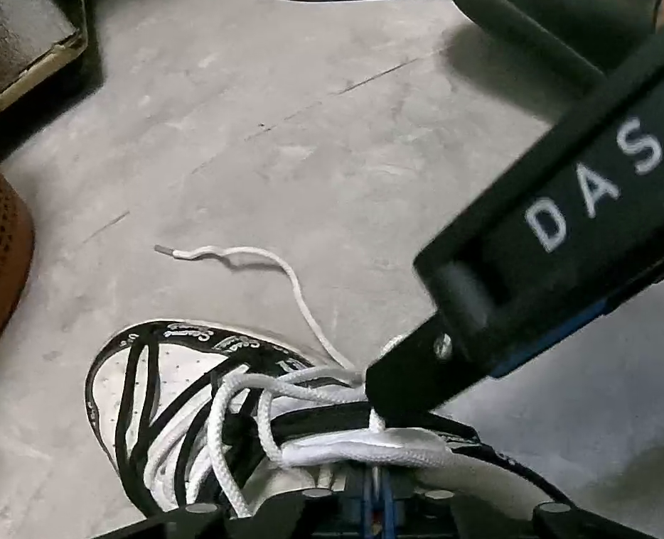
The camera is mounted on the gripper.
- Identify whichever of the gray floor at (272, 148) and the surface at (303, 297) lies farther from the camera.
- The gray floor at (272, 148).
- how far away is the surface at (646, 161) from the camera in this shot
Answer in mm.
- About 51 millimeters.
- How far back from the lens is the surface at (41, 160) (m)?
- About 0.451 meters.
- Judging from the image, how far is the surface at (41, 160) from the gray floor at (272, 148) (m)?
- About 0.251 meters.
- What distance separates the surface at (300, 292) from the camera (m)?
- About 0.307 meters.
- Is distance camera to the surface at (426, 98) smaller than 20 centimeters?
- No.
